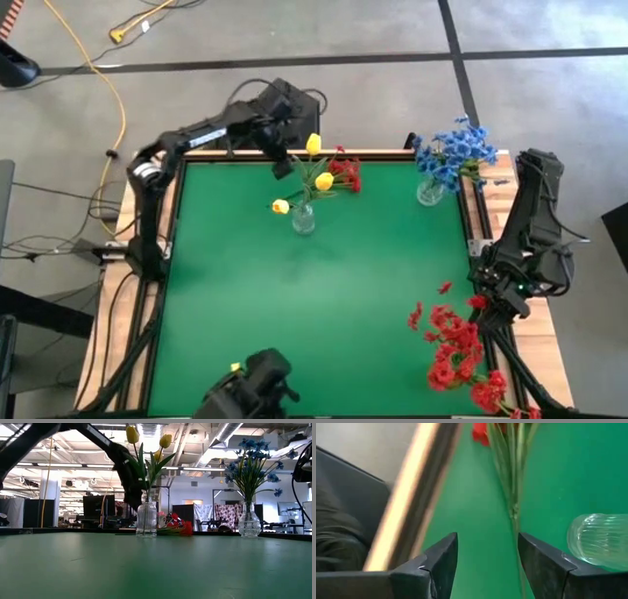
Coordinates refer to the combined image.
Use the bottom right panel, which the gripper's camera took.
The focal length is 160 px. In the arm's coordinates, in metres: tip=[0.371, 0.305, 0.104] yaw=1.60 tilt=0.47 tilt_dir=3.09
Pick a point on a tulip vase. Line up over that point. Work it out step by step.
Tulip vase: pixel (598, 540)
Where the gripper would land: (478, 536)
Error right in the image: about 0.154 m
Error up in the image: about -0.005 m
Image right, in the arm's axes = (cos(yaw), sin(yaw)) = (cos(1.60), sin(1.60)) = (-0.029, 1.000)
Image up, in the arm's axes = (-sin(yaw), cos(yaw)) = (-1.000, -0.029)
Move = error right * image right + error up * image up = 0.154 * (-0.029, 1.000) + (-0.005) * (-1.000, -0.029) = (0.001, 0.154) m
New position = tip + move = (0.371, 0.305) + (0.001, 0.154) = (0.372, 0.459) m
Distance to move = sqrt(0.001^2 + 0.154^2) = 0.154 m
Lined up to begin with (within 0.02 m)? 0.154 >= 0.02, so no
